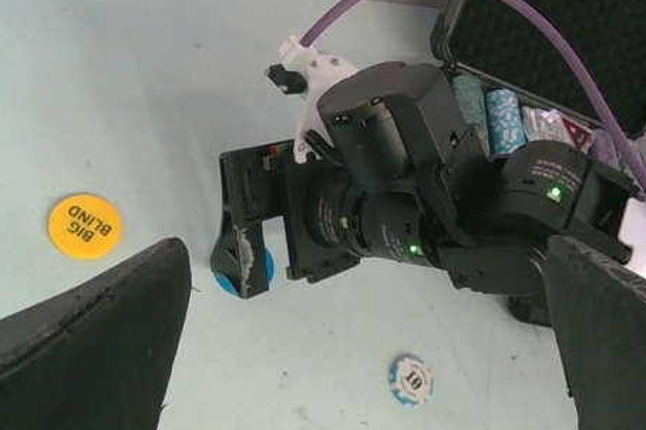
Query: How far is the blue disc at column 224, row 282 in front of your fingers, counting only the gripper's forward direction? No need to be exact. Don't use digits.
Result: sixteen centimetres
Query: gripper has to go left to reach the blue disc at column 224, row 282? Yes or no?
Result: yes
